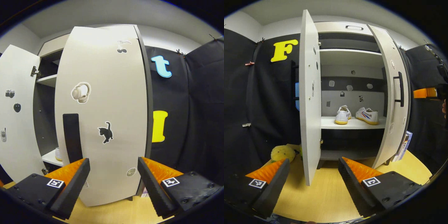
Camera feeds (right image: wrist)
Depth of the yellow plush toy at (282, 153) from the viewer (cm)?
49.9cm
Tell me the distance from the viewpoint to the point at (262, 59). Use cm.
67.8cm
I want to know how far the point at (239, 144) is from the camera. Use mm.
506mm
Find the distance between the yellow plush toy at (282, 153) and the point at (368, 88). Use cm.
79.2cm
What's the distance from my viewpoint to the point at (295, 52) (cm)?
71.8cm
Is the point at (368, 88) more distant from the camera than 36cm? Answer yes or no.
yes
